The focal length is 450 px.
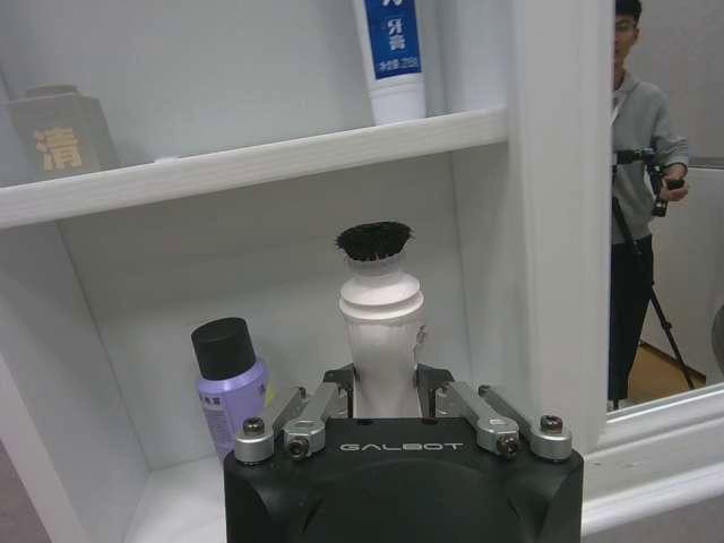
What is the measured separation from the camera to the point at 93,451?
0.26 m

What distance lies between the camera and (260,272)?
30.0 cm

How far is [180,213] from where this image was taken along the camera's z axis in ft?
0.91

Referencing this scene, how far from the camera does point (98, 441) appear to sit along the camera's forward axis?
0.872 ft

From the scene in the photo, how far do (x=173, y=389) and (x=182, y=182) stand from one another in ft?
0.58

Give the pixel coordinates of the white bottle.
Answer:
(382,339)

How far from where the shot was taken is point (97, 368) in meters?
0.28

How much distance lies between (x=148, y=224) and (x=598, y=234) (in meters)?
0.26

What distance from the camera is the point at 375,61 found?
23.6 centimetres

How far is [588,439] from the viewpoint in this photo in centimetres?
25.8

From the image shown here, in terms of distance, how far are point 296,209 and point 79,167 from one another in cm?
12.3

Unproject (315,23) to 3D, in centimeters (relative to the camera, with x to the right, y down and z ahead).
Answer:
(-2.9, -14.9, 25.9)

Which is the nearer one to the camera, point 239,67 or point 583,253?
point 583,253

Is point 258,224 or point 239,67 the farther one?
point 258,224

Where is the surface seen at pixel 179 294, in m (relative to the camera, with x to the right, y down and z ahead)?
(-0.122, 0.012, 0.294)

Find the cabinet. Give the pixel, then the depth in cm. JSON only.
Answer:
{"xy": [282, 157], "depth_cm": 20.1}

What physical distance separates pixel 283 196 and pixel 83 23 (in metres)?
0.14

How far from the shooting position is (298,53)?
0.26 meters

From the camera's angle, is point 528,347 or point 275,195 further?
point 275,195
